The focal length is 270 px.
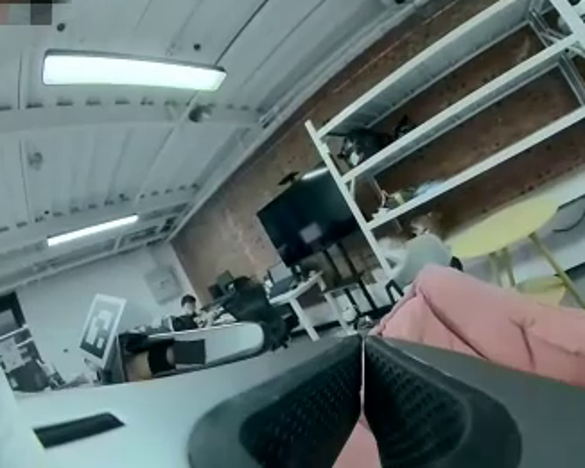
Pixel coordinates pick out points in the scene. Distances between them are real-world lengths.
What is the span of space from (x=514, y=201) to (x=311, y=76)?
92.78 inches

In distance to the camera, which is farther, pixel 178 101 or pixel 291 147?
pixel 291 147

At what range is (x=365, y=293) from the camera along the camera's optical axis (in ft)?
8.98

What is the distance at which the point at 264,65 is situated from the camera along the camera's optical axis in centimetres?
253.0

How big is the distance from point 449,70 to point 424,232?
1.43 meters

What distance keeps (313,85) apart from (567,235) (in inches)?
109.62

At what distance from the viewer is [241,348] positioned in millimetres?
221

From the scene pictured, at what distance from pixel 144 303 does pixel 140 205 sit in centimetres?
217.2

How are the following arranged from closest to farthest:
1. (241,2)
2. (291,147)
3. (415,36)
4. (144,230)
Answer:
(241,2) < (415,36) < (291,147) < (144,230)

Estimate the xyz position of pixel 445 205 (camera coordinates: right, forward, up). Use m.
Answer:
(1.380, 2.191, 0.251)

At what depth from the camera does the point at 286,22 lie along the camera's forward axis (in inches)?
79.77

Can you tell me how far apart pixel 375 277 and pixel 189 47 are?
280.9cm

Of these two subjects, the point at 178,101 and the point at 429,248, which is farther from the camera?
the point at 178,101

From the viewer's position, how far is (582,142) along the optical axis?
1275mm

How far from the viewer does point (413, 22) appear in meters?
1.88

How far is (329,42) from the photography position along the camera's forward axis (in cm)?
247.7

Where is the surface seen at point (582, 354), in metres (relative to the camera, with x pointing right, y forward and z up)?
(0.628, 0.373, -0.302)

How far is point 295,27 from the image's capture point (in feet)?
6.99

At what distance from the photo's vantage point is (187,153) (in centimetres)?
362.0

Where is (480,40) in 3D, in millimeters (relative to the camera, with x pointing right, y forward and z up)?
(1333, 1418, 1475)

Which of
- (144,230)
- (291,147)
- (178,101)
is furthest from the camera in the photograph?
(144,230)

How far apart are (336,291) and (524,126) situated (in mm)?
2438
